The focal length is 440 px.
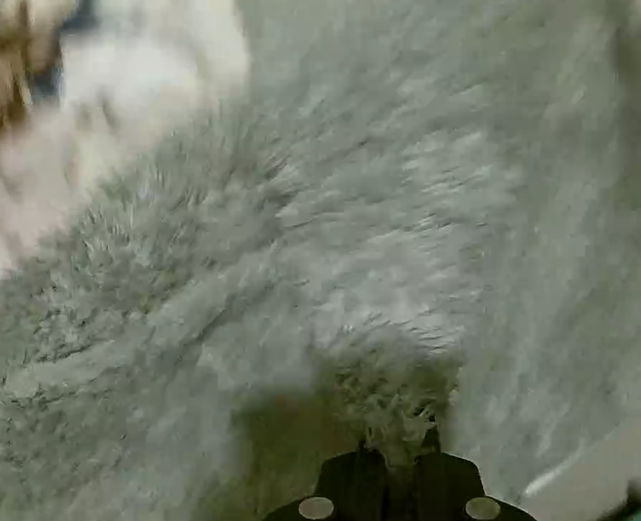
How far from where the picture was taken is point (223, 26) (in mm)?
86

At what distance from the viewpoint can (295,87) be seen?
9.2 cm

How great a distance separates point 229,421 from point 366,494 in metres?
0.038

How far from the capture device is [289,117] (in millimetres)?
93

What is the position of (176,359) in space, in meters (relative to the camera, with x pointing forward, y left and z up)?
(0.096, 0.034, -0.022)

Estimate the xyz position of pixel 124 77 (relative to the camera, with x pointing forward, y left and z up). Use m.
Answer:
(0.084, 0.044, 0.040)

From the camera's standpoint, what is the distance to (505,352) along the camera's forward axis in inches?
3.88

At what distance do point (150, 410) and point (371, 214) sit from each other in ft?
0.227

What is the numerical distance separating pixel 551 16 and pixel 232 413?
0.436 feet

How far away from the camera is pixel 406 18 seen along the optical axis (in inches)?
3.64

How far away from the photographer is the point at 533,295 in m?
0.099

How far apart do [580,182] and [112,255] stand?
114 millimetres

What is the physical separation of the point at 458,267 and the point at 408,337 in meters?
0.020

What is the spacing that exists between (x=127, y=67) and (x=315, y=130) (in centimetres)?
4.5

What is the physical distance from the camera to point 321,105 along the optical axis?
9.3cm

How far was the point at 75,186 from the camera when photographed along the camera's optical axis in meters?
0.086

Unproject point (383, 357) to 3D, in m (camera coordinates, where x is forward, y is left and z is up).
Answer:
(0.098, -0.014, -0.022)

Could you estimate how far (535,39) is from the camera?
3.76 inches
